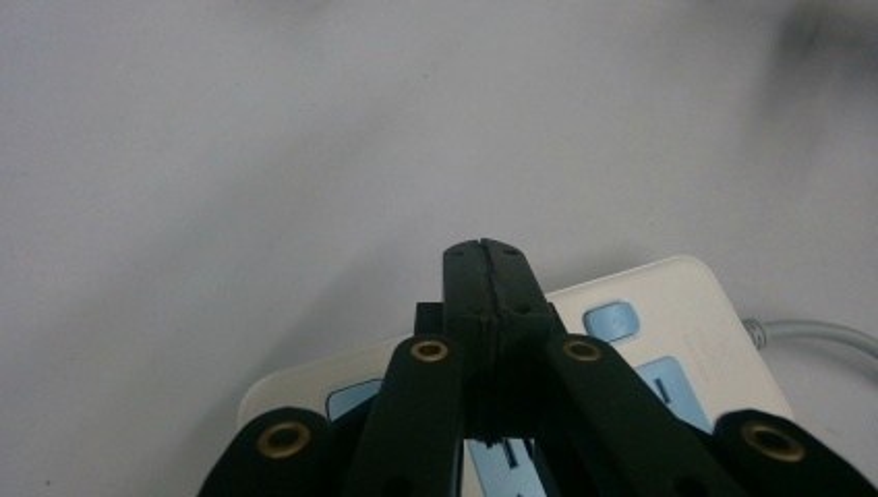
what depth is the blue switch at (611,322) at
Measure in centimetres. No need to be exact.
Approximately 15 centimetres.
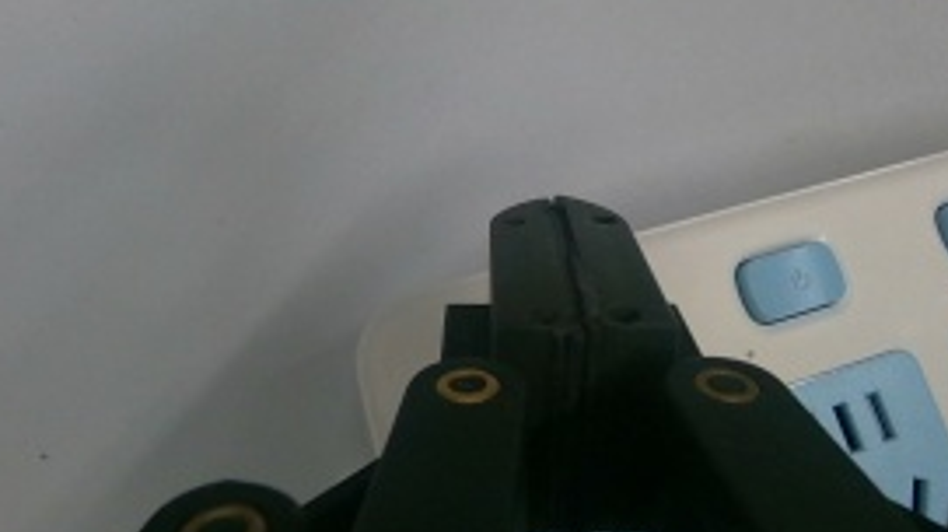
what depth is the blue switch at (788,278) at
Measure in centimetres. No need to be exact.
Approximately 13 centimetres.
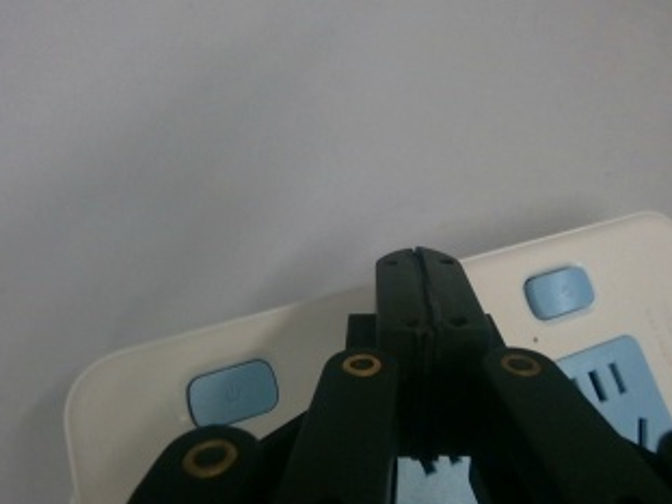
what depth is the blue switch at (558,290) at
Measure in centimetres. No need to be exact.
Approximately 12 centimetres.
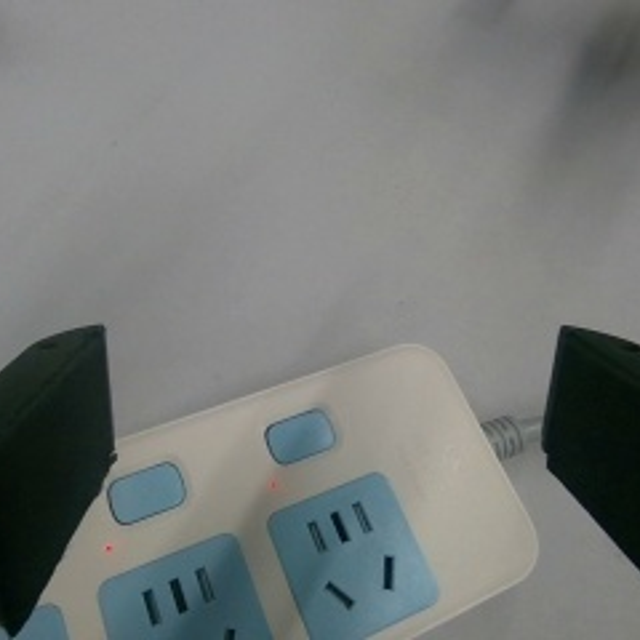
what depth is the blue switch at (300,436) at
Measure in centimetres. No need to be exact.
Approximately 16 centimetres.
